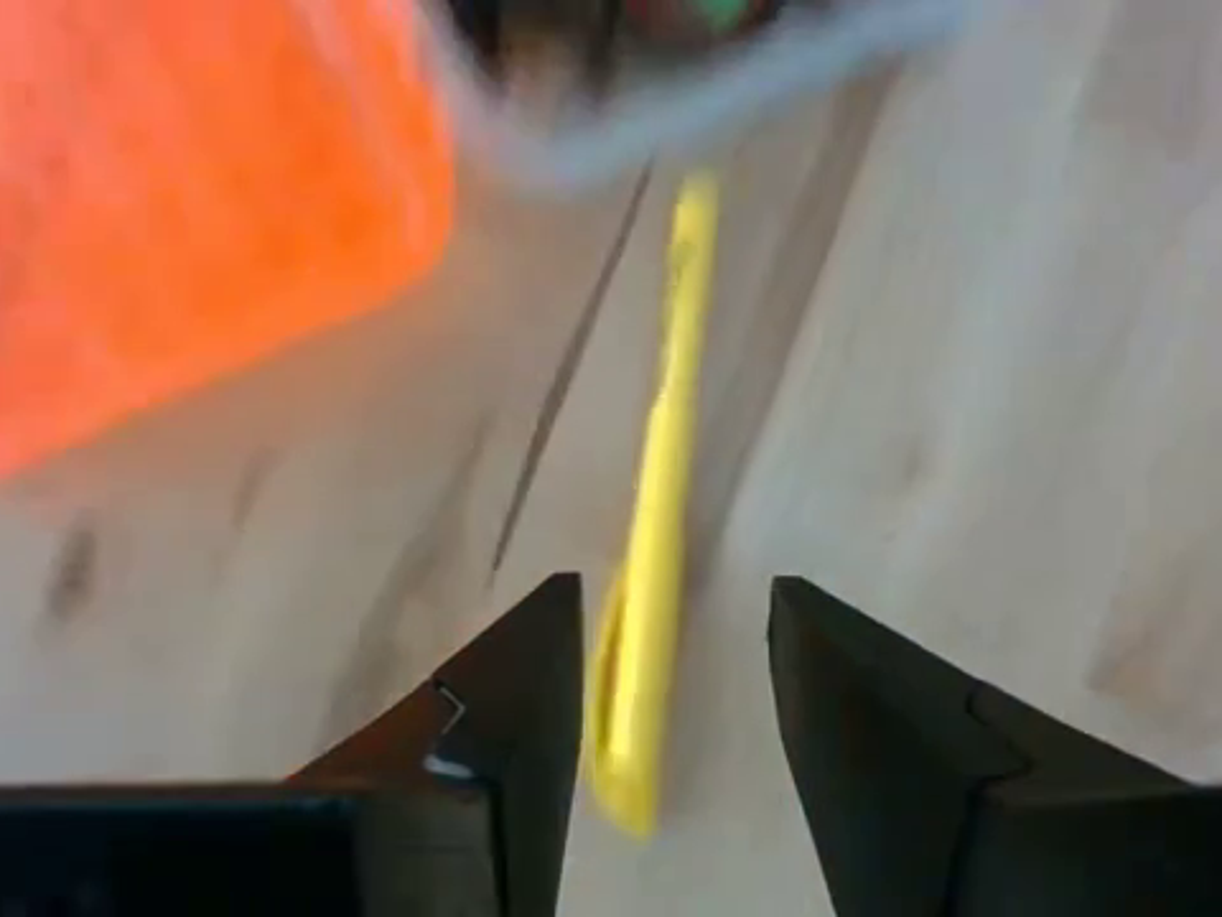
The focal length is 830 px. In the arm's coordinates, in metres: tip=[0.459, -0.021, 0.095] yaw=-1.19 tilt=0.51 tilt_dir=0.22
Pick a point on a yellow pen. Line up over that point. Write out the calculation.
Yellow pen: at (655, 510)
Going straight down, the gripper lands at: (619, 602)
Offset right in the picture ≈ 0.008 m
Offset up in the picture ≈ 0.020 m
Picture right, in the arm's axes = (cos(yaw), sin(yaw)) = (cos(-1.19), sin(-1.19)) = (0.372, -0.928)
Picture up, in the arm's axes = (-sin(yaw), cos(yaw)) = (0.928, 0.372)
Move = offset right · picture right + offset up · picture up = 0.008 · (0.372, -0.928) + 0.020 · (0.928, 0.372) = (0.022, 0.000) m
New position = tip + move = (0.459, -0.021) + (0.022, 0.000) = (0.481, -0.021) m
Length of the move = √(0.022² + 0.000²) = 0.022 m
Lined up already (within 0.02 m)? 0.022 ≥ 0.02, so no
